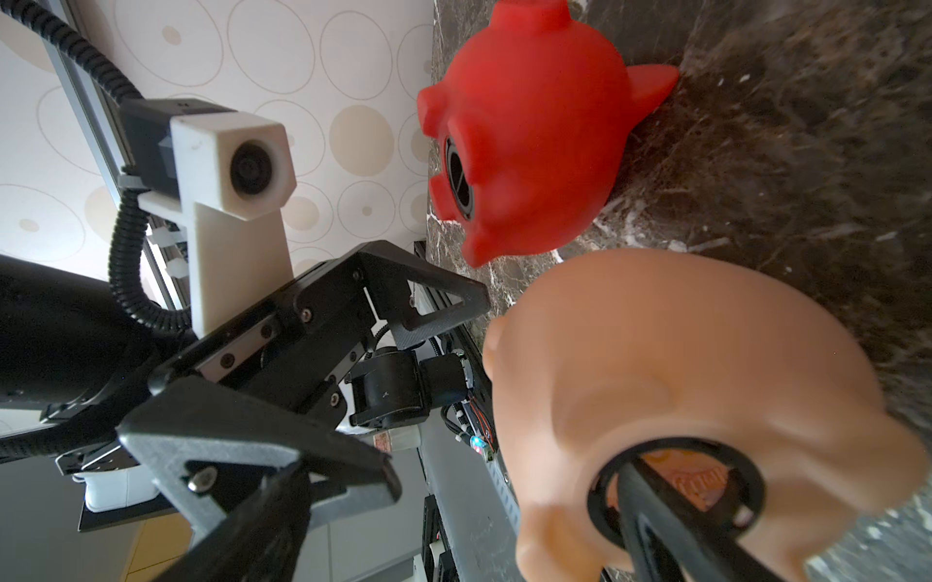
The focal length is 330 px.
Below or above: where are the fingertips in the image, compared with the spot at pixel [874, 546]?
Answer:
In the image, the fingertips are above the spot at pixel [874, 546].
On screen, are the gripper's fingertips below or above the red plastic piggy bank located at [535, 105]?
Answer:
In the photo, the gripper's fingertips are below the red plastic piggy bank located at [535, 105].
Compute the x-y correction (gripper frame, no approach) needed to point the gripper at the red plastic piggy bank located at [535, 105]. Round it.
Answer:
You'd move 3 centimeters to the right and 9 centimeters up.
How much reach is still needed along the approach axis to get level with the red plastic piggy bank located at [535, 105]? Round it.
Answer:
9 centimeters along the approach axis.
